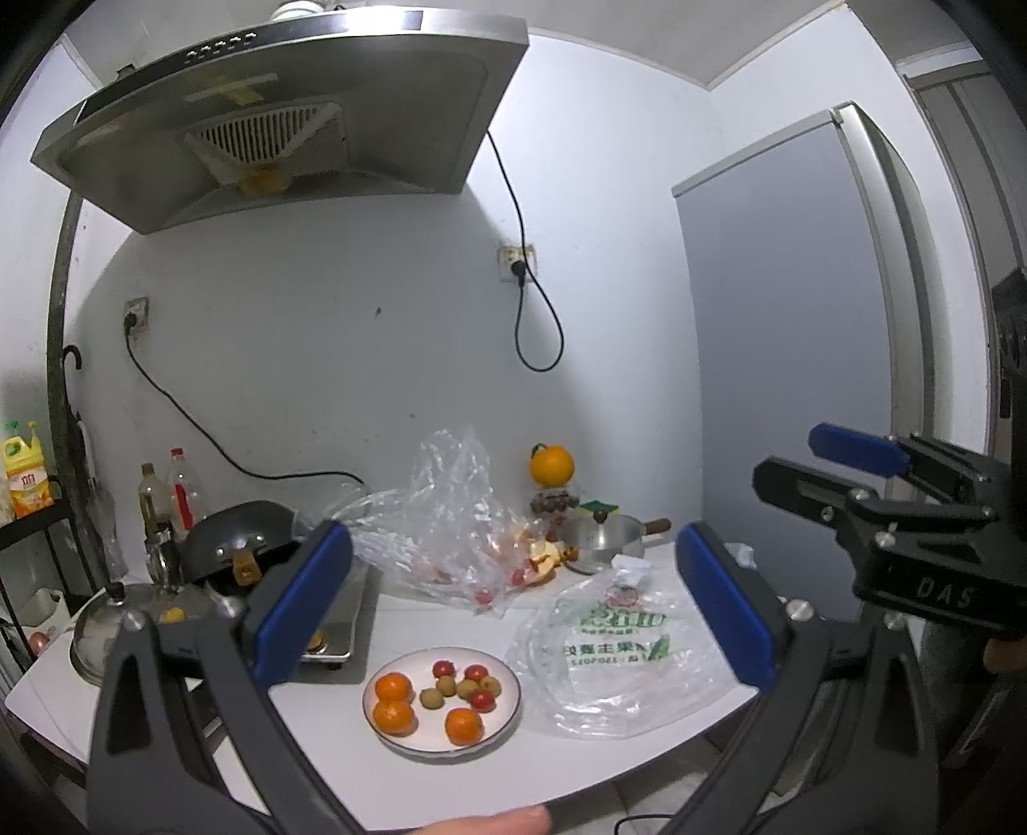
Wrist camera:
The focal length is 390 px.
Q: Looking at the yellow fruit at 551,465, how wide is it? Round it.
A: 4 in
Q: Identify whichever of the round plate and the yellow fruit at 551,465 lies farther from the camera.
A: the yellow fruit
